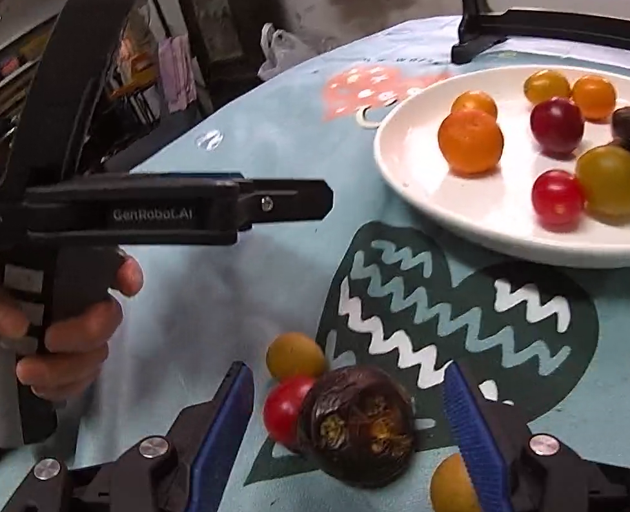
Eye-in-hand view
Q1. Can you estimate how far the point at x=296, y=23 is from the point at x=66, y=65, in inches? Answer in a sentence.
A1. The straight-line distance between the point at x=66, y=65 and the point at x=296, y=23 is 66.1 inches.

Q2. Can you estimate how far the point at x=359, y=463 is from the point at x=366, y=13, in inches? Answer in a sentence.
A2. The straight-line distance between the point at x=366, y=13 and the point at x=359, y=463 is 58.7 inches.

Q3. Can you estimate how far the point at x=62, y=24 is from the point at x=308, y=17, in inches? Answer in a sentence.
A3. The straight-line distance between the point at x=308, y=17 and the point at x=62, y=24 is 63.4 inches.

Q4. What's the distance to the point at x=525, y=429 from the camera position, in inches? Answer in a sentence.
A4. The estimated depth of the point at x=525, y=429 from the camera is 3.0 inches.

Q5. Depth-wise, which is further back, the point at x=62, y=24 or the point at x=366, y=13? Answer in a sentence.
A5. Between the point at x=62, y=24 and the point at x=366, y=13, the object deeper in the scene is the point at x=366, y=13.

Q6. Estimate depth: the point at x=359, y=463. Use inches. Answer in a sentence.
A6. The point at x=359, y=463 has a depth from the camera of 4.7 inches.

Q7. Please tell me the depth of the point at x=308, y=17 as seen from the camera. Use inches. Answer in a sentence.
A7. The point at x=308, y=17 appears at a camera distance of 56.5 inches.

Q8. Give me the range from the camera to the point at x=296, y=23. Use inches. Answer in a sentence.
A8. From the lens, the point at x=296, y=23 is about 59.4 inches away.

